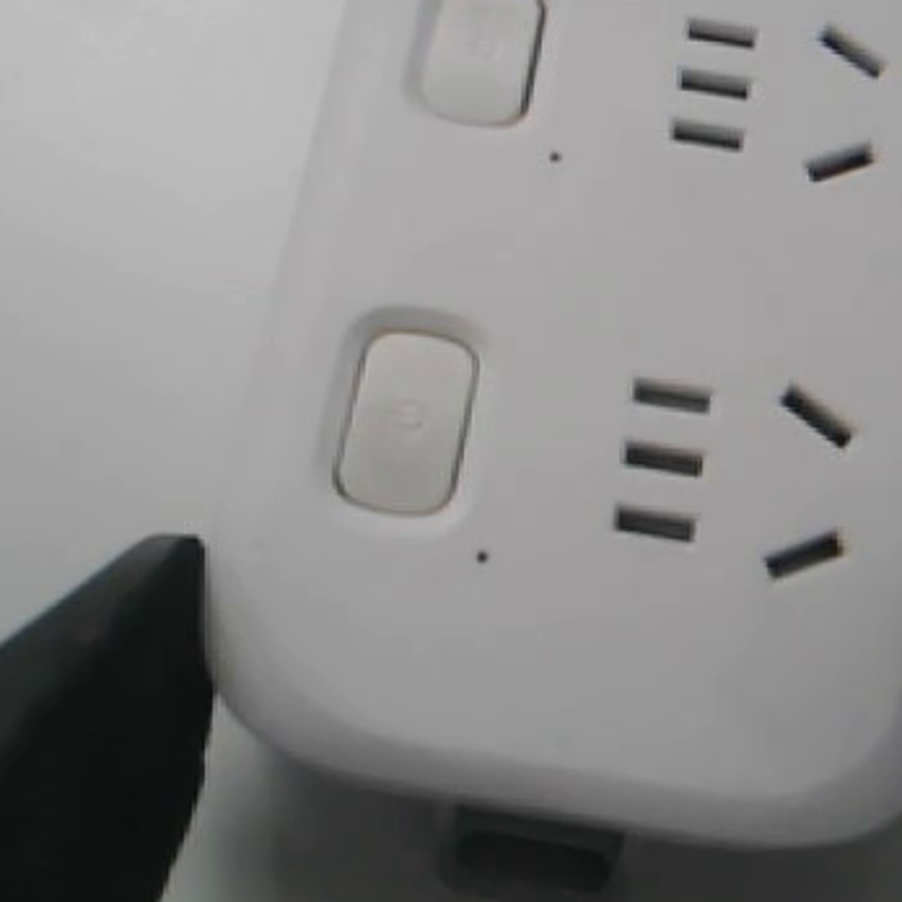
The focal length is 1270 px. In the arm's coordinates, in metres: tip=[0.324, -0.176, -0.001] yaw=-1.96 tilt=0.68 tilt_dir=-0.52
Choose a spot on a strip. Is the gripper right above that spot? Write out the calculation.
Strip: at (605, 633)
Going straight down, the gripper lands at: (590, 679)
Gap right in the image ≈ 0.001 m
Gap up in the image ≈ 0.004 m
Image right, in the arm's axes = (cos(yaw), sin(yaw)) = (cos(-1.96), sin(-1.96)) = (-0.379, -0.925)
Image up, in the arm's axes = (-sin(yaw), cos(yaw)) = (0.925, -0.379)
Move = gap right × image right + gap up × image up = 0.001 × (-0.379, -0.925) + 0.004 × (0.925, -0.379) = (0.003, -0.002) m
Goal = tip + move = (0.324, -0.176) + (0.003, -0.002) = (0.327, -0.178) m
Distance to move = √(0.003² + (-0.002)²) = 0.004 m
Lined up (within 0.02 m)? 0.004 < 0.02, so yes
